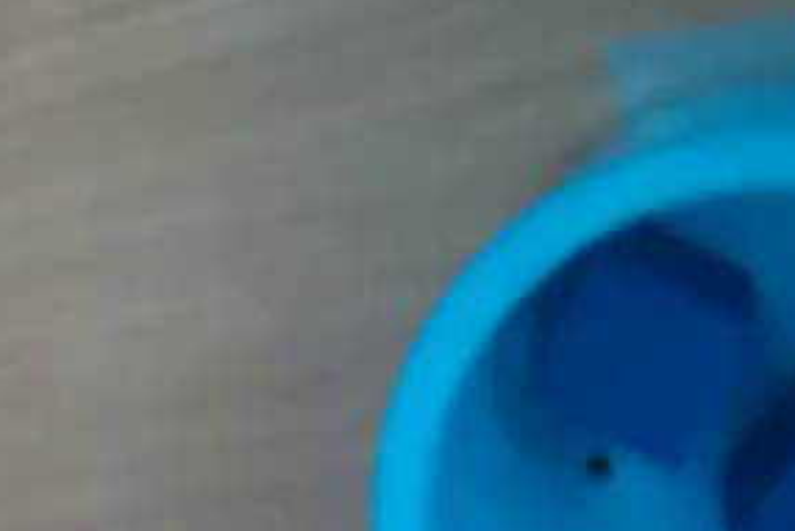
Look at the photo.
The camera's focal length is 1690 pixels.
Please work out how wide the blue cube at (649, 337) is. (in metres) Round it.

It measures about 0.03 metres.

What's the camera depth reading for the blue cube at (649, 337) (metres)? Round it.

The depth is 0.25 metres.

